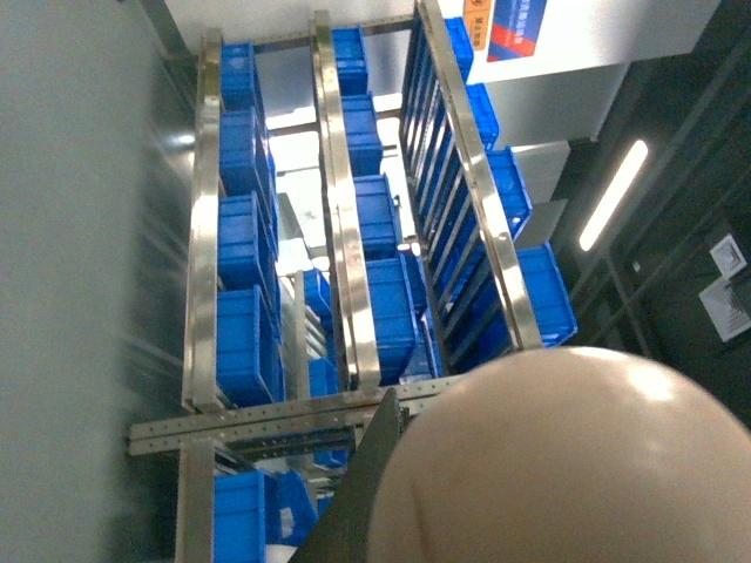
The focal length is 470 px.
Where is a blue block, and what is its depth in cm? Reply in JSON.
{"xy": [379, 225], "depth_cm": 182.7}
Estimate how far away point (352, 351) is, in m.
1.59
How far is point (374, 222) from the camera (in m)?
1.83
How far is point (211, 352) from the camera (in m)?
1.62
